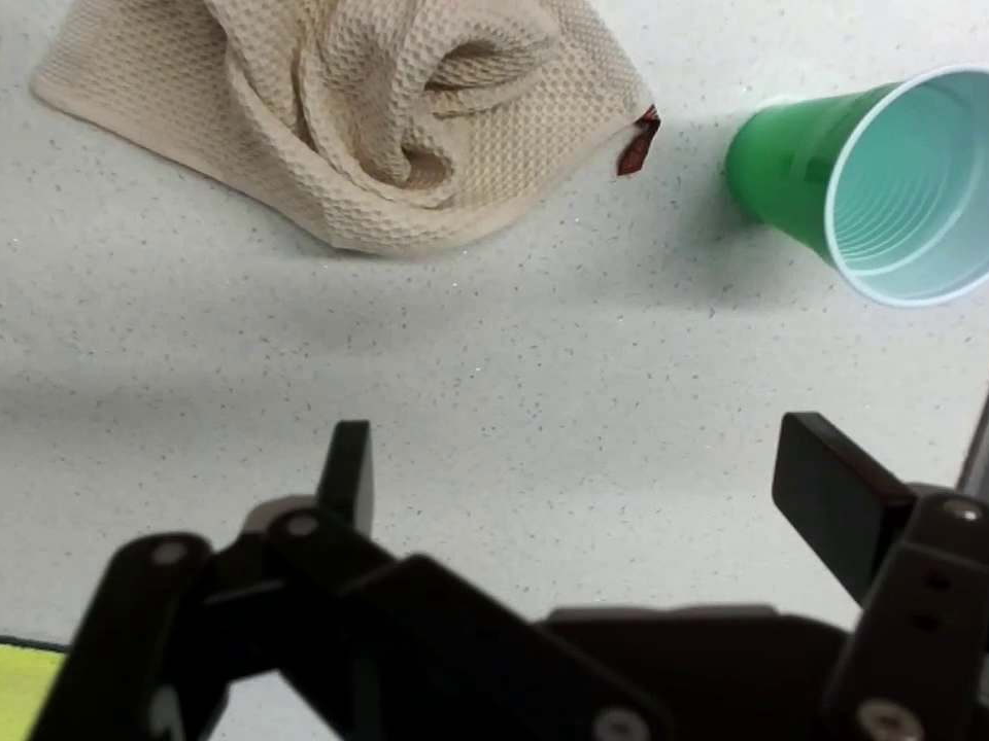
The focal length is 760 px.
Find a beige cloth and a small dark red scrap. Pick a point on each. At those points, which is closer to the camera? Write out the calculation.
Beige cloth: pixel (397, 116), depth ~ 30.8 cm
Small dark red scrap: pixel (635, 155), depth ~ 39.2 cm
Compare the depths: 30.8 < 39.2
Closer: beige cloth
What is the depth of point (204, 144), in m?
0.36
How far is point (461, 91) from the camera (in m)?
0.34
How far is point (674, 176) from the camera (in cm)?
39.8
